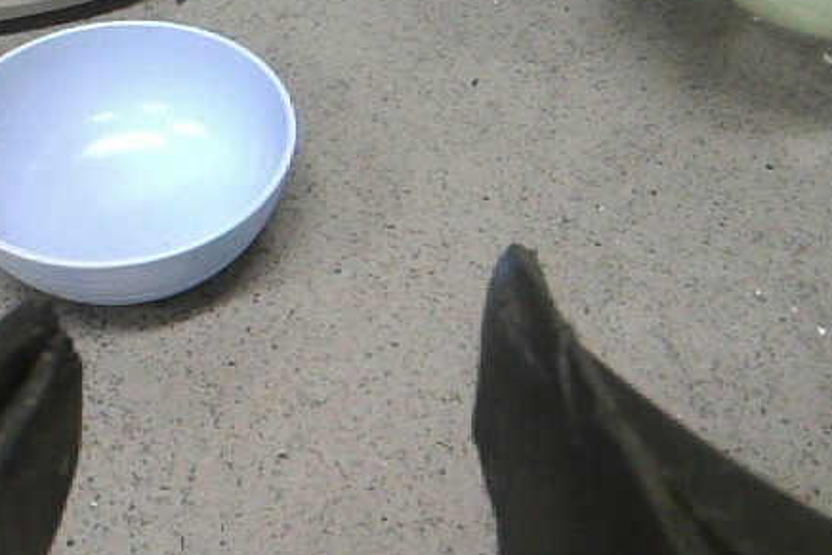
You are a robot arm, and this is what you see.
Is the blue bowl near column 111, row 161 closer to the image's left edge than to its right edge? Yes
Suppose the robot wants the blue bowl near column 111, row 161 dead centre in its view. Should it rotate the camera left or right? Left
